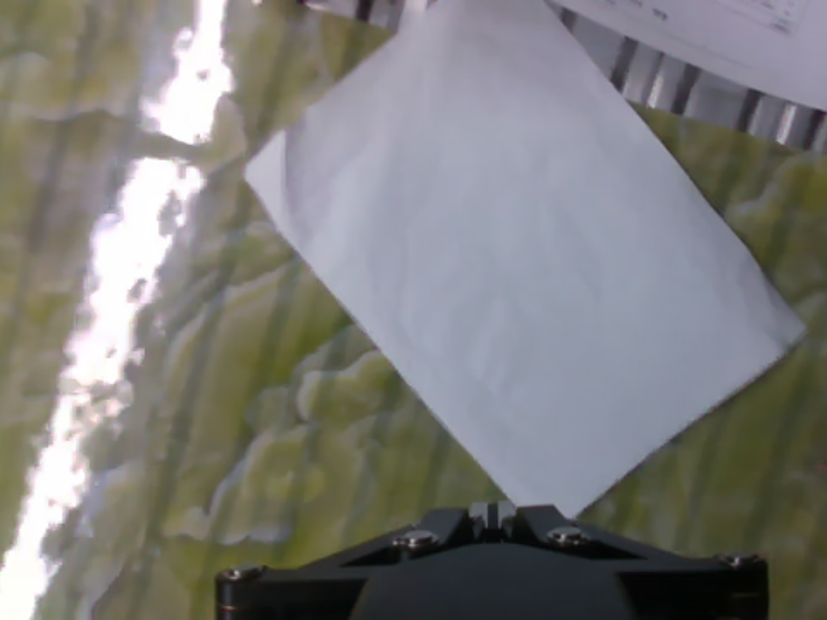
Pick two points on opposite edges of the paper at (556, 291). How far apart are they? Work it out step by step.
True size ≈ 29.0 cm
Opposite edges: (366, 60), (673, 434)
Size in pixels = sqrt((673 - 366)^2 + (434 - 60)^2) = 484 px
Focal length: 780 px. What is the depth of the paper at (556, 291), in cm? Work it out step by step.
Depth = focal length * true size / size in pixels = 780 * 29.0 / 484 = 46.7 cm
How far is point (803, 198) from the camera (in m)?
0.459
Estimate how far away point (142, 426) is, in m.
0.483
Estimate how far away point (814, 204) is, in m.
0.459
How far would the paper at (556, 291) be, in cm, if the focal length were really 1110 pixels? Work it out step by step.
Depth = focal length * true size / size in pixels = 1110 * 29.0 / 484 = 66.5 cm
